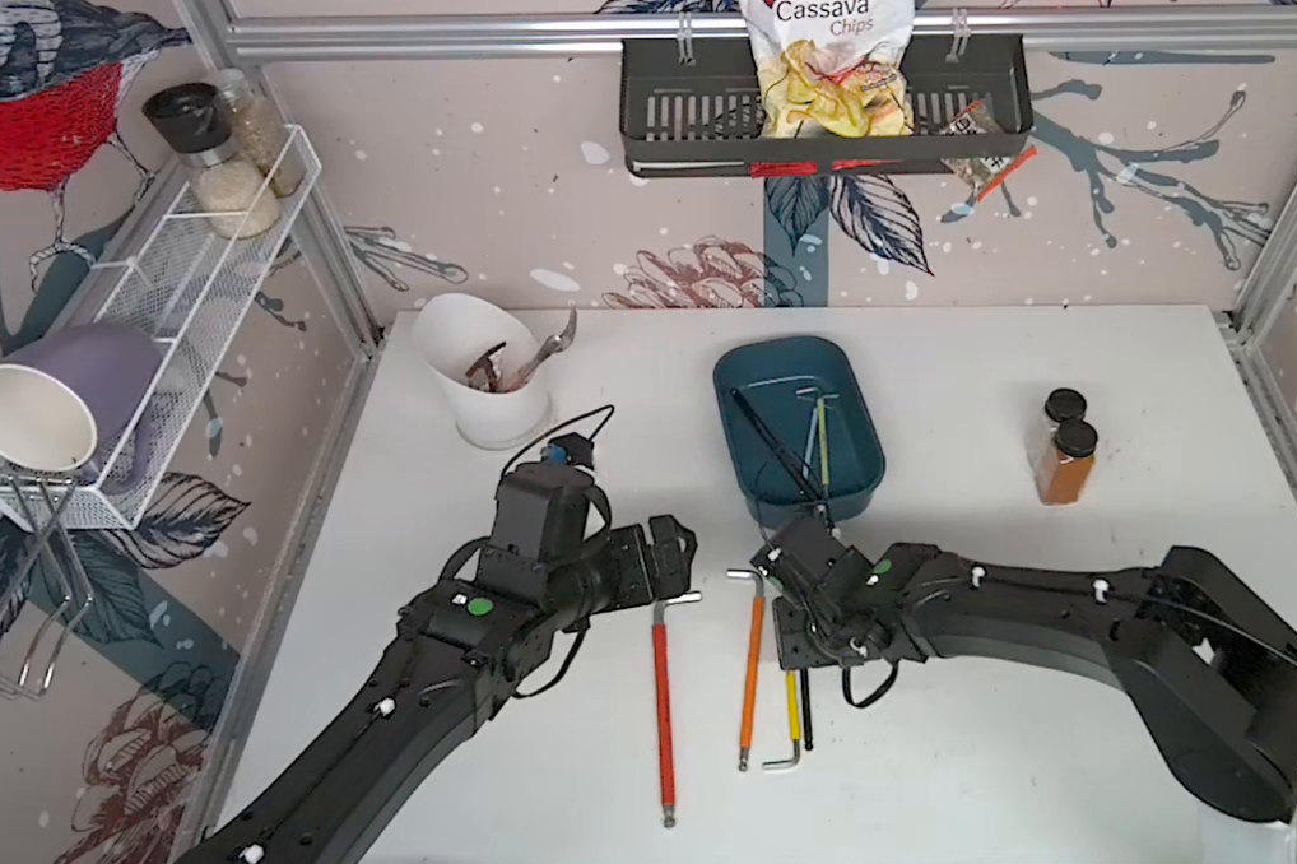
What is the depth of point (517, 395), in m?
1.046
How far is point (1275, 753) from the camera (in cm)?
48.8
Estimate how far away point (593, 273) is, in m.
1.232
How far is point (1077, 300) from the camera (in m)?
1.263
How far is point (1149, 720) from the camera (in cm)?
50.7
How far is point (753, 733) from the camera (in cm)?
88.5
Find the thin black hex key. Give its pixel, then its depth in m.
(803, 484), 1.062 m
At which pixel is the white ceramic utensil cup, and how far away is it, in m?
(483, 354), 1.049 m
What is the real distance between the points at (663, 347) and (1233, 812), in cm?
89.1
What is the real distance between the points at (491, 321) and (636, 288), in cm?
23.9
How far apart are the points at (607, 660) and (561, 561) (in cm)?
31.6
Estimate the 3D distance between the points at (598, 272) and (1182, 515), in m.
0.776
